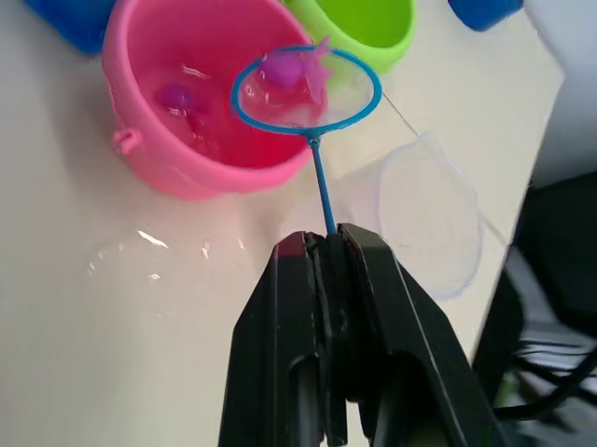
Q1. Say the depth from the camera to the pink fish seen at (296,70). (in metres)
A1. Approximately 0.193 m.

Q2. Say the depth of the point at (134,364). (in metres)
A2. Approximately 0.220 m.

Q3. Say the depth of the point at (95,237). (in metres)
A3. Approximately 0.221 m.

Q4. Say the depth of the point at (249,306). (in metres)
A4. Approximately 0.066 m.

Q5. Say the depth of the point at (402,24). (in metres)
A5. Approximately 0.282 m.

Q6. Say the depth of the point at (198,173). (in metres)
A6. Approximately 0.179 m.

